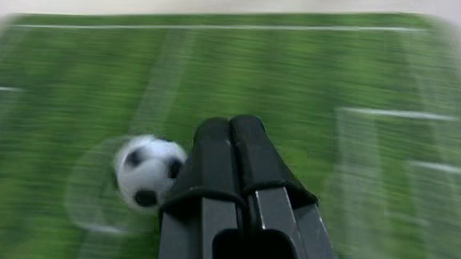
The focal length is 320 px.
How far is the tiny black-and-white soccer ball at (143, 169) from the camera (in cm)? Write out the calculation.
Real size ≈ 2.3 cm
Endpoints: (126, 202), (160, 139)
Apparent size = sqrt((160 - 126)^2 + (202 - 139)^2) = 72 px
Depth = focal length * real size / apparent size = 320 * 2.3 / 72 = 10.2 cm
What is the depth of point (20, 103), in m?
0.143
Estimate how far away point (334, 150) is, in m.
0.106
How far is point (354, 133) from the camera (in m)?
0.109
